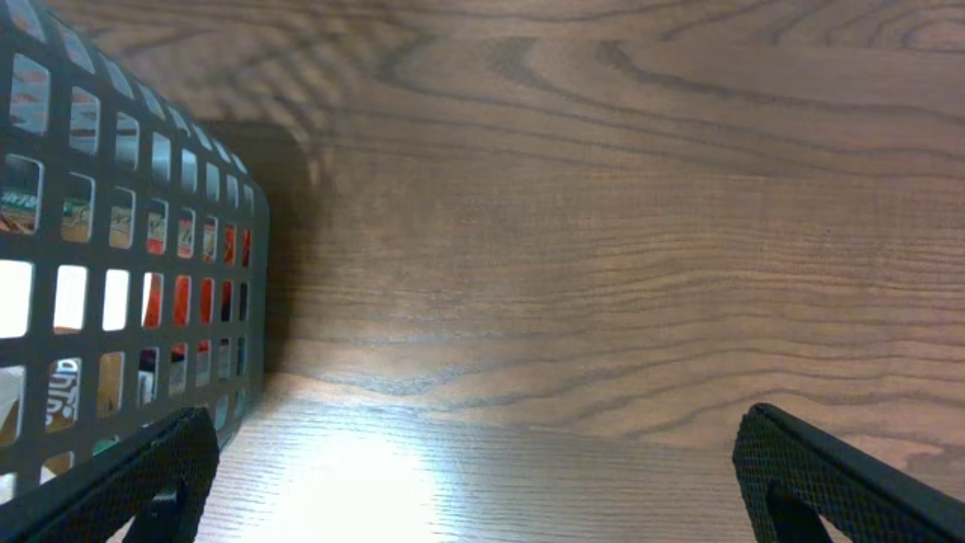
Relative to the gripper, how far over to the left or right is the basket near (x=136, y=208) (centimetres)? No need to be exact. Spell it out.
left sixteen centimetres
